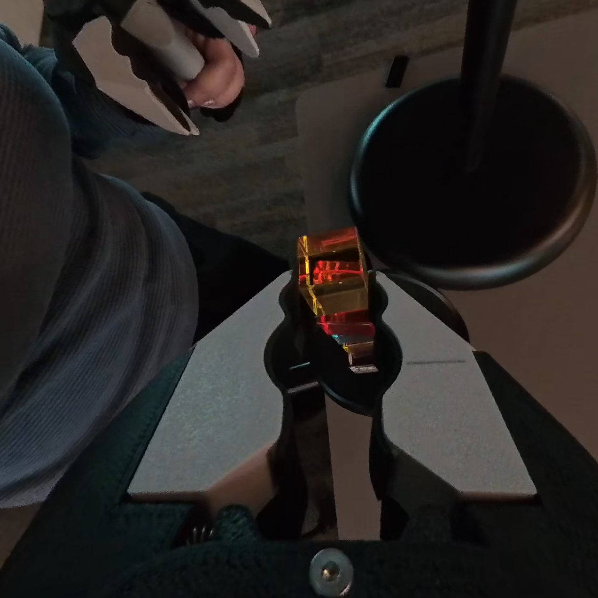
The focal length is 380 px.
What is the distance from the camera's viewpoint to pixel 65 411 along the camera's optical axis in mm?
343

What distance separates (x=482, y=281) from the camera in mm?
344

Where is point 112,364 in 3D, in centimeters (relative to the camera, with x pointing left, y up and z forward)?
(17.0, -6.2, 36.9)

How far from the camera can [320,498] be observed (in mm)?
1111

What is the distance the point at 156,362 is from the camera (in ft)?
1.36

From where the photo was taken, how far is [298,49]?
5.477 feet

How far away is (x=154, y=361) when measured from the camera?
410 mm

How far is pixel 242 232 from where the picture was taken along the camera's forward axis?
1486 mm

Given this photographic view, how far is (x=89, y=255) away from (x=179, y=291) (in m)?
0.11

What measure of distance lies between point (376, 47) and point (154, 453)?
184.8 cm

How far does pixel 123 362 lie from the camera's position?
38.0cm

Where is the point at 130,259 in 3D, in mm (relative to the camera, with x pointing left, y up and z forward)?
(156, 37, 377)

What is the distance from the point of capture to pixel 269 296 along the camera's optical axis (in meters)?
0.12

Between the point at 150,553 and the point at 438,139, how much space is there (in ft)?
1.37

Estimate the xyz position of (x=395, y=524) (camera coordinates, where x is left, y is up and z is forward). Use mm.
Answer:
(-84, -194, 313)
